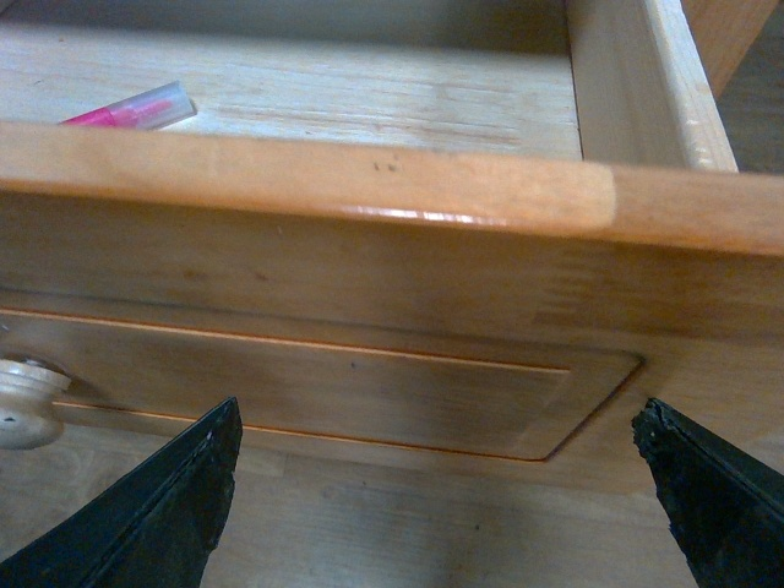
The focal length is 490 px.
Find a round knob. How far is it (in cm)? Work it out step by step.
Position in the image: (25, 397)
Opposite edges: (35, 363), (35, 447)
Size in pixels = 447 - 363 = 84 px
Physical size ≈ 2.2 cm
Depth = focal length × physical size / size in pixels = 490 × 2.2 / 84 = 12.8 cm
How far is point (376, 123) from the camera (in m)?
0.231
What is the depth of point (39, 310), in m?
0.100
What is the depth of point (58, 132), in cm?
7.4
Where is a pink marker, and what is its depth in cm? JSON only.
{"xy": [129, 113], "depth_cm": 22.4}
